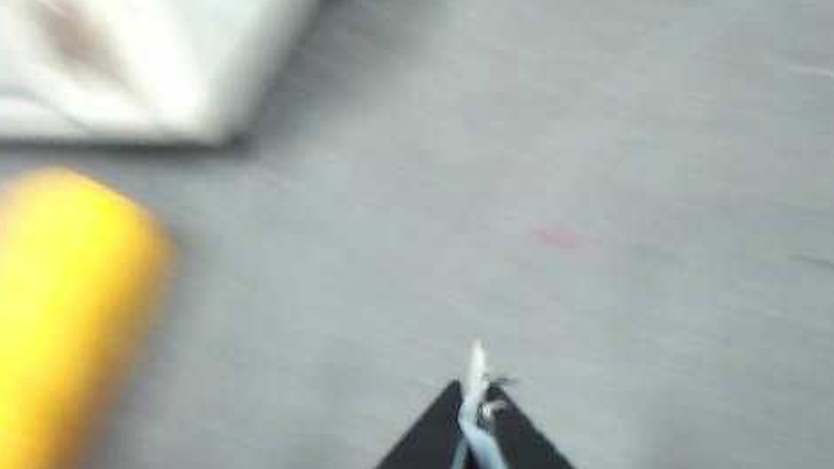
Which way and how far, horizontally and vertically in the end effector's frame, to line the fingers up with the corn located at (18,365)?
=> 0.131 metres left; 0.043 metres down
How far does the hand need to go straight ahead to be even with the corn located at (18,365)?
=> 0.087 metres
